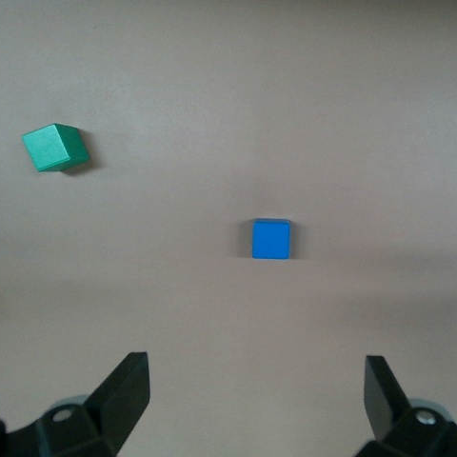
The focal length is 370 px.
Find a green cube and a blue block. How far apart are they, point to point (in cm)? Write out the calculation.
Green cube: pixel (55, 147), depth: about 47.1 cm
Blue block: pixel (270, 232), depth: about 49.1 cm
Offset in the image plane: about 29.8 cm
Depth offset = 49.1 - 47.1 = 2.0 cm
Straight-line distance = sqrt(offset in the image plane^2 + depth offset^2) = sqrt(29.8^2 + 2.0^2) = 29.9 cm
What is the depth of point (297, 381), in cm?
58.1
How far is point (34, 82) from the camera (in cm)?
50.3
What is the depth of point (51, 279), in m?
0.550
